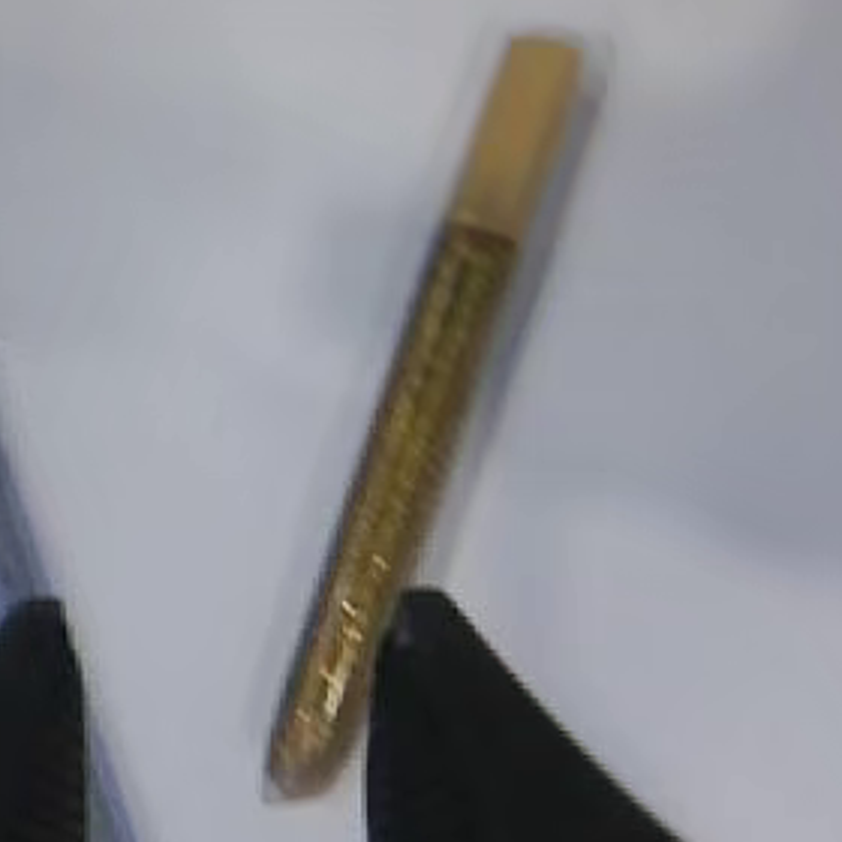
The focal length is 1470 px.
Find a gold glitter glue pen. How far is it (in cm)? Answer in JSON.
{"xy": [518, 151], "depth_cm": 23.3}
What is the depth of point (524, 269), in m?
0.24
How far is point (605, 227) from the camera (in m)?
0.23
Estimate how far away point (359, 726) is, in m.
0.24
